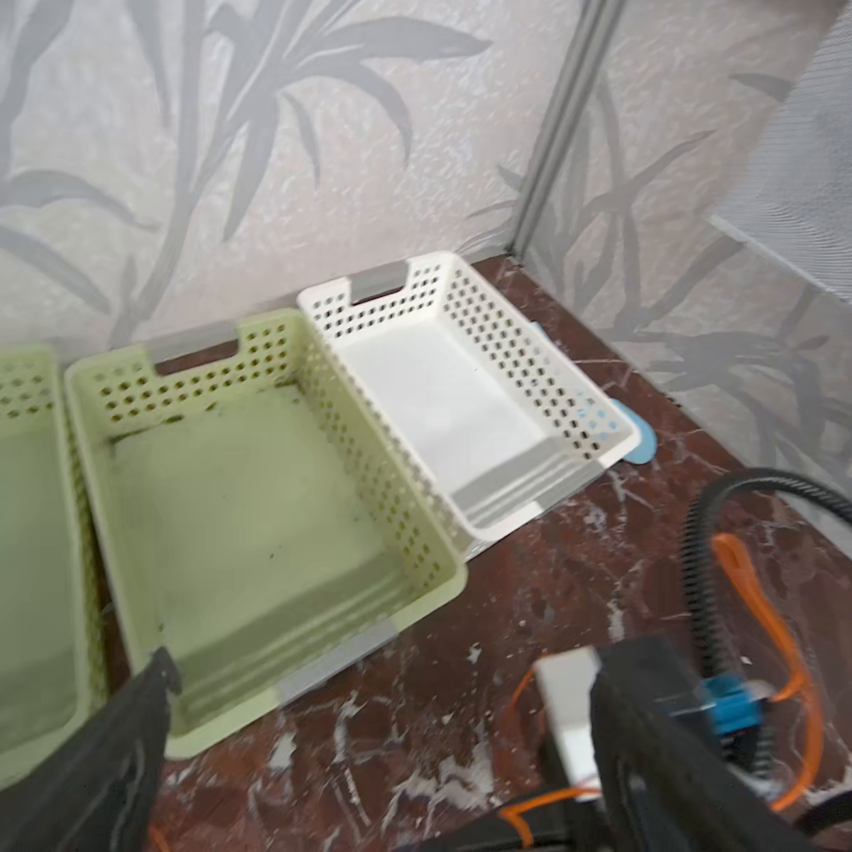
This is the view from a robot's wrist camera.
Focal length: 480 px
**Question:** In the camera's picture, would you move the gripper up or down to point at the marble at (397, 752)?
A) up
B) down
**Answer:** B

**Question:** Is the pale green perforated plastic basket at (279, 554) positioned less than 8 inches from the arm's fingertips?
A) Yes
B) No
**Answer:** B

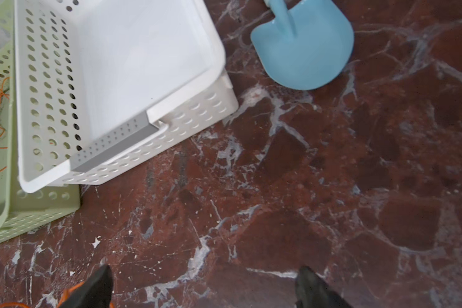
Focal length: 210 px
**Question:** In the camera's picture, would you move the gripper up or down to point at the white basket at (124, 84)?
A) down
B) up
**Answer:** B

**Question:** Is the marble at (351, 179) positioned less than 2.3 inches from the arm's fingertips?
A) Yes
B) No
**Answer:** B

